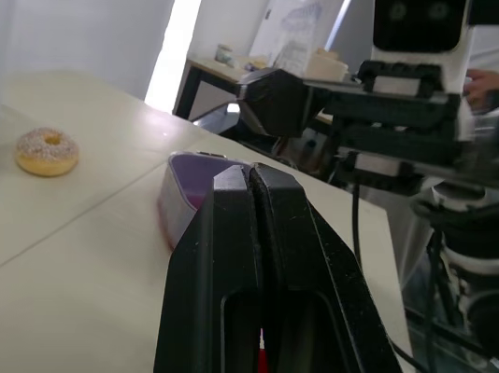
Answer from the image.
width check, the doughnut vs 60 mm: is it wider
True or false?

true

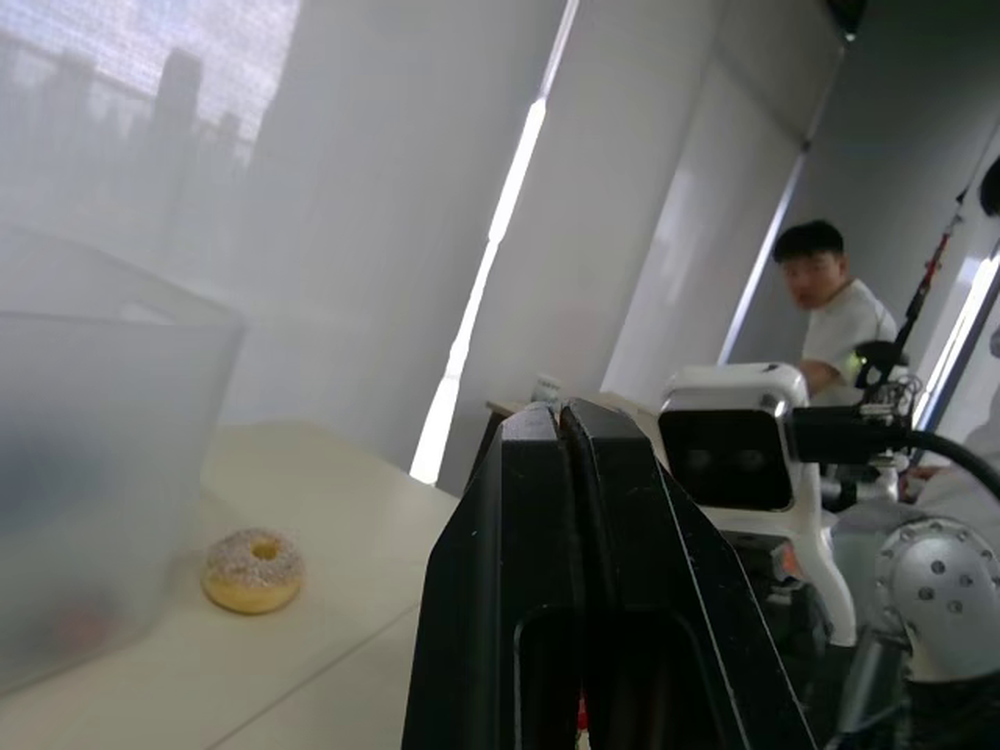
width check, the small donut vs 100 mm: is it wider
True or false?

false

